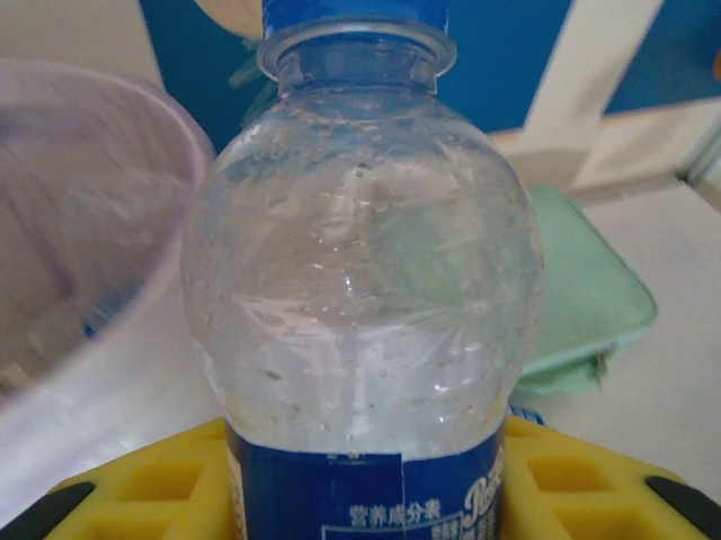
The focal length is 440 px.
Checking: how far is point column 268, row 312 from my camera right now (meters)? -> 0.07
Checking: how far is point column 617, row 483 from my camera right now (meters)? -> 0.06
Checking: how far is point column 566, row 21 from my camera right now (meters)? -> 0.47
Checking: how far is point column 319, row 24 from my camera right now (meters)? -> 0.08
